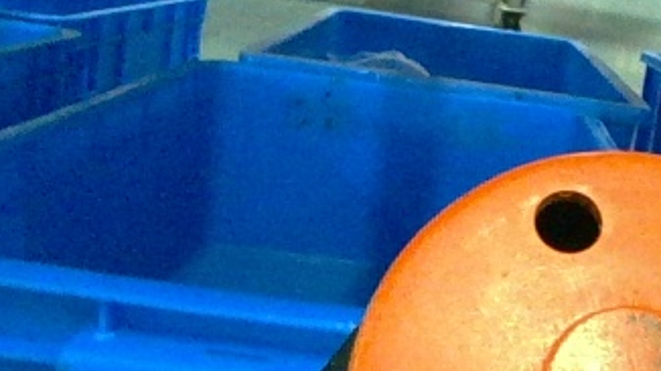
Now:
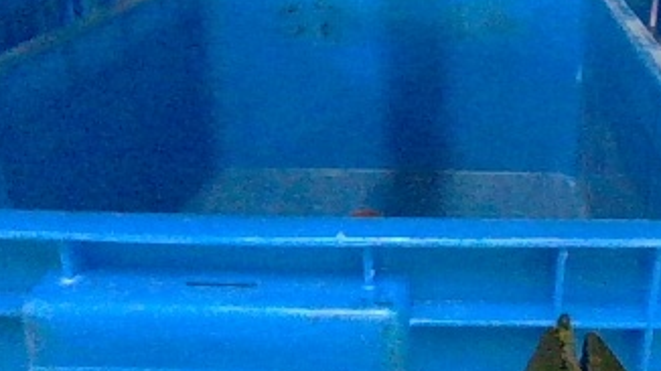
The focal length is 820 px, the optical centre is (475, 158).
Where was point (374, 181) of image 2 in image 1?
[353, 272]
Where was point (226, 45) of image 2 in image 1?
[231, 128]
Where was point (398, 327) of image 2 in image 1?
out of view
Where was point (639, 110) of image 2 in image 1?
hidden
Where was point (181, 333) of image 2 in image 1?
out of view
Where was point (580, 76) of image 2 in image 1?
hidden
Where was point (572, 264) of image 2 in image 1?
out of view
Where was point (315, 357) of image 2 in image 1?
out of view
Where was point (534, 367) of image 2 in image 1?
on the gripper
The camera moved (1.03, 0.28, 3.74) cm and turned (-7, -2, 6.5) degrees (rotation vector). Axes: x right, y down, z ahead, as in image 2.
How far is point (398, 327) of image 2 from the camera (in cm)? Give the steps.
Same point in image 1: out of view, so can't triangulate
Estimated depth: about 21.5 cm
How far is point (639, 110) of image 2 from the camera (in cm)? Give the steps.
Same point in image 1: hidden, so can't triangulate
Estimated depth: about 39.8 cm
